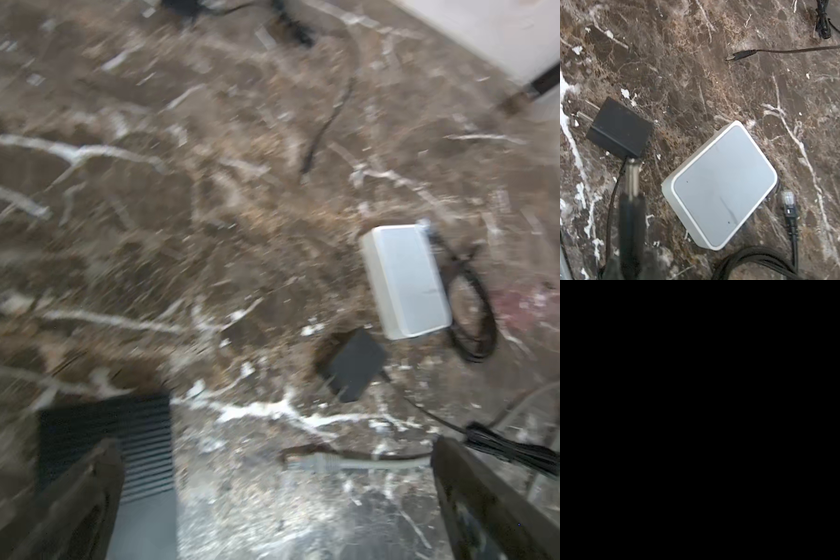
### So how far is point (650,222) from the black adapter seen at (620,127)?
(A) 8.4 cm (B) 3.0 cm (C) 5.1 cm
A

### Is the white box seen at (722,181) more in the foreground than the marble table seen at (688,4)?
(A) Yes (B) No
A

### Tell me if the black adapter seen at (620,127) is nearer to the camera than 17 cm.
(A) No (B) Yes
A

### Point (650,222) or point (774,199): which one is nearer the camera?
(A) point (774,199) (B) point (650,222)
B

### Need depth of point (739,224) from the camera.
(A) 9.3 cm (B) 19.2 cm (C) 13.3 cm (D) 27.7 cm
D

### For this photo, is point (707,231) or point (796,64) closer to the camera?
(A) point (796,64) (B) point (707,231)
B

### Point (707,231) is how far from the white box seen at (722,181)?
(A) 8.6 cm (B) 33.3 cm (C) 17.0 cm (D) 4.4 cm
D

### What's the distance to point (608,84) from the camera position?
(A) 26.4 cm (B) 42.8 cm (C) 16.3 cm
A

